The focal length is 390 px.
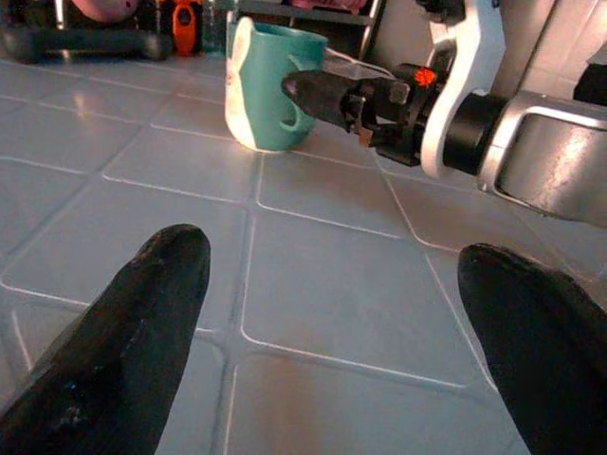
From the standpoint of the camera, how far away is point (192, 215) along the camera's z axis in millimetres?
239

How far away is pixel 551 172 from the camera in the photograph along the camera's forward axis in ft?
0.62

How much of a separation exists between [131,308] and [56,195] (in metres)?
0.21

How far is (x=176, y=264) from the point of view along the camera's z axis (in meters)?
0.08

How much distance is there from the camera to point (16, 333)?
0.15m

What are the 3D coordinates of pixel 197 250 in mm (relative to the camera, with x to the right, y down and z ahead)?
(-26, 6, 92)

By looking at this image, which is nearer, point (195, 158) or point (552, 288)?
point (552, 288)

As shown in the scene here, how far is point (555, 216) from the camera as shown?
192mm

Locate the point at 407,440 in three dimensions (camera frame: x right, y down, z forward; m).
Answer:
(0.036, 0.077, 0.138)

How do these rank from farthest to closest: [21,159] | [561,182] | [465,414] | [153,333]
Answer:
1. [21,159]
2. [561,182]
3. [465,414]
4. [153,333]

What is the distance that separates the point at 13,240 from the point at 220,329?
120mm

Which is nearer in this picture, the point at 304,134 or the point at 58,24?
the point at 304,134

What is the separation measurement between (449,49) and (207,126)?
233 mm

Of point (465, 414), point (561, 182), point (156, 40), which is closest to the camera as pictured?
point (465, 414)

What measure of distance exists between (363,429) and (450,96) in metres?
0.17

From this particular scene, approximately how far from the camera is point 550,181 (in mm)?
188

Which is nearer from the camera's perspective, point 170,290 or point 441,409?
point 170,290

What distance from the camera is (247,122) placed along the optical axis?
1.045 feet

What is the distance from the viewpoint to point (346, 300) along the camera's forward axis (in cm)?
19.5

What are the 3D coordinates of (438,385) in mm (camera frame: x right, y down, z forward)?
(55, 66, 161)

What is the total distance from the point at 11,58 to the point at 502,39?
0.53m

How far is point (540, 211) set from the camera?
19.8cm

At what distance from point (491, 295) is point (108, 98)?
423 millimetres
